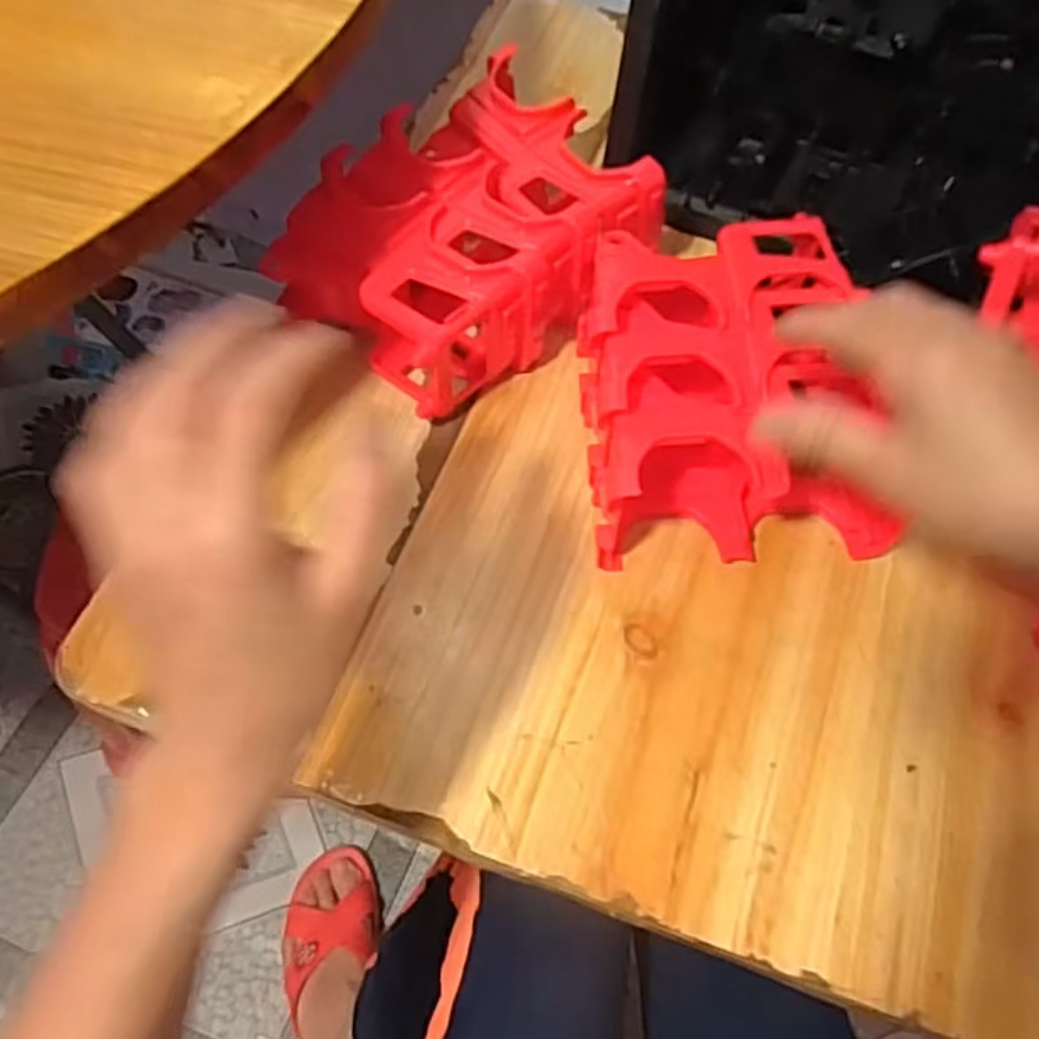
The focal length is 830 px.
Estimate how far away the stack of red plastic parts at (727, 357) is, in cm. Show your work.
Edge pixels: (740, 223), (737, 562)
Physical span ≈ 18.3 cm
Span in pixels = √((740 - 737)² + (562 - 223)²) = 339 px
Depth = focal length × physical span / span in pixels = 830 × 18.3 / 339 = 44.8 cm
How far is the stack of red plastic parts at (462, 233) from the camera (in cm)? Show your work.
Edge pixels: (343, 327), (572, 99)
Physical span ≈ 19.4 cm
Span in pixels = √((572 - 343)² + (327 - 99)²) = 323 px
Depth = focal length × physical span / span in pixels = 830 × 19.4 / 323 = 49.9 cm
